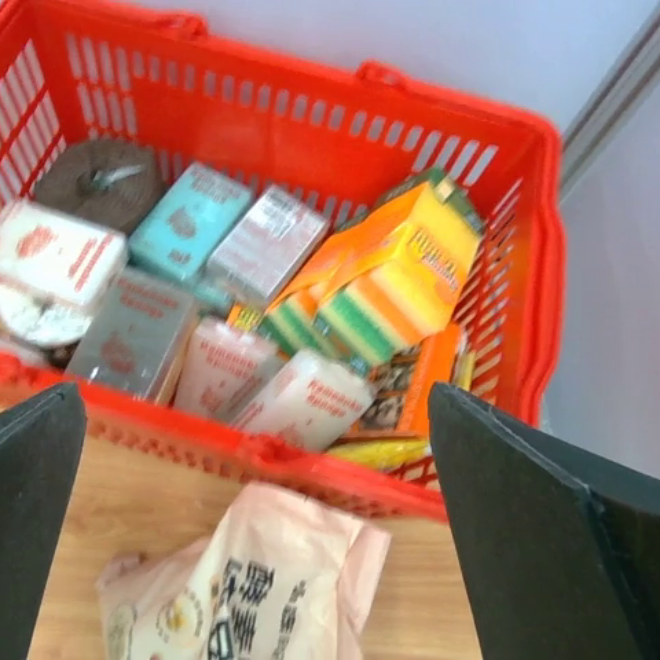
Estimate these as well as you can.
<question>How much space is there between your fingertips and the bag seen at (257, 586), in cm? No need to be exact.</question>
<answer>26 centimetres</answer>
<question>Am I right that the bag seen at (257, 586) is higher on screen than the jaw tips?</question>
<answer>no</answer>
